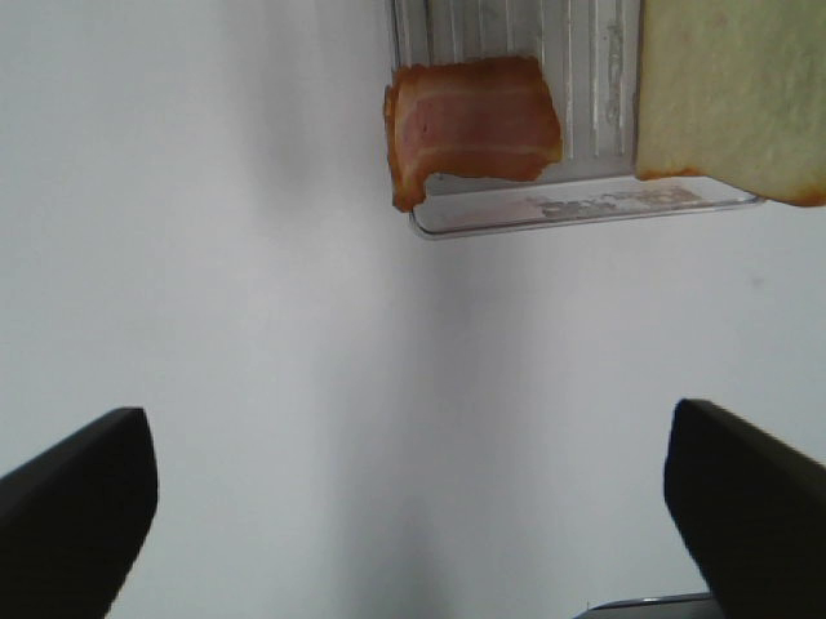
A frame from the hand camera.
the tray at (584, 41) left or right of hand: right
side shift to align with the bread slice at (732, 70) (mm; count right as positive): 107
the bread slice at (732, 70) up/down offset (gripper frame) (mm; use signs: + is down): -62
